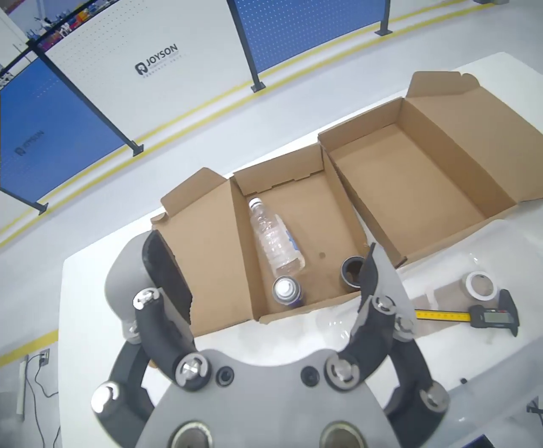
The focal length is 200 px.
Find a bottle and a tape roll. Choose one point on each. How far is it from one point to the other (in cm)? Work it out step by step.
Bottle: at (285, 259), depth ≈ 37.3 cm
Tape roll: at (477, 284), depth ≈ 31.5 cm
Gap across the image ≈ 32.1 cm
Depth gap = 37.3 - 31.5 = 5.8 cm
Straight-line distance = sqrt(gap across the image^2 + depth gap^2) = sqrt(32.1^2 + 5.8^2) = 32.6 cm
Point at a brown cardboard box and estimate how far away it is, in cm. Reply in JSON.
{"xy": [436, 162], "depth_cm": 41.8}
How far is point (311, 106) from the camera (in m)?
1.750
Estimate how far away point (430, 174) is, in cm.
41.4
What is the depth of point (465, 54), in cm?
155.0
